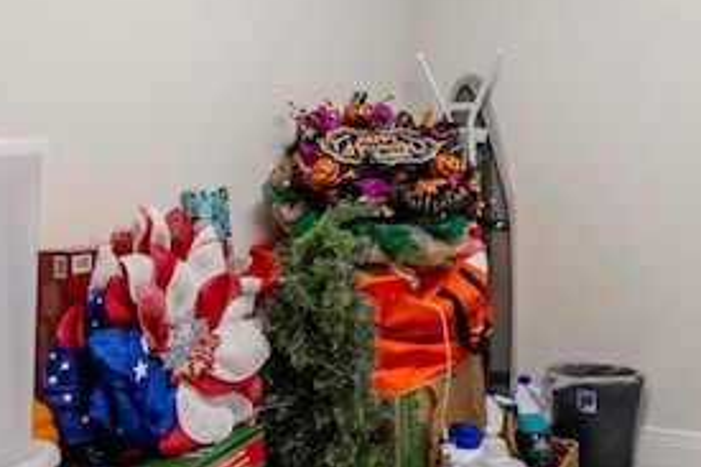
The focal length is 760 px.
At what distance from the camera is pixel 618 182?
2505 mm

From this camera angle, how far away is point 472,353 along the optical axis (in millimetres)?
2230

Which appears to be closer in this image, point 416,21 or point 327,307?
point 327,307

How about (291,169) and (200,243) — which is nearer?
(200,243)

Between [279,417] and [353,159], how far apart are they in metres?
0.73

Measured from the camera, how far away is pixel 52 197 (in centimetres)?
172

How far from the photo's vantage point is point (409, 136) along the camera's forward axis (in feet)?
7.22

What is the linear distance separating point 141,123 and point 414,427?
3.32 feet

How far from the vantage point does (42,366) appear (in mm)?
1491

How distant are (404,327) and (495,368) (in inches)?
28.5

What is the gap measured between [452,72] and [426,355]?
1208 mm

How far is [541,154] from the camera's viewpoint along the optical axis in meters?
2.64

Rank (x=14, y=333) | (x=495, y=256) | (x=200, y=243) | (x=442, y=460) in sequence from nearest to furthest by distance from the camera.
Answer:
(x=14, y=333) < (x=200, y=243) < (x=442, y=460) < (x=495, y=256)

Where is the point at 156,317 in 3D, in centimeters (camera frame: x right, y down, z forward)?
(-34, 15, 150)

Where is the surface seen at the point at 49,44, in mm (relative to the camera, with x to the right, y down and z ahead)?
(-621, -406, 1706)

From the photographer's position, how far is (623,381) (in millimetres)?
2358

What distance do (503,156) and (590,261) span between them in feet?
1.59

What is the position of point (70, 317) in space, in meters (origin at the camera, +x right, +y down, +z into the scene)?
(-0.49, 0.14, 1.50)

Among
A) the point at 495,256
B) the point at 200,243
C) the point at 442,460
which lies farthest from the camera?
the point at 495,256

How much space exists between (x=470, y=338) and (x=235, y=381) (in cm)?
76

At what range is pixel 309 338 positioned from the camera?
1727 millimetres

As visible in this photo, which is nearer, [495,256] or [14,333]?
[14,333]

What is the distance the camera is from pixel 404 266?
7.01 ft
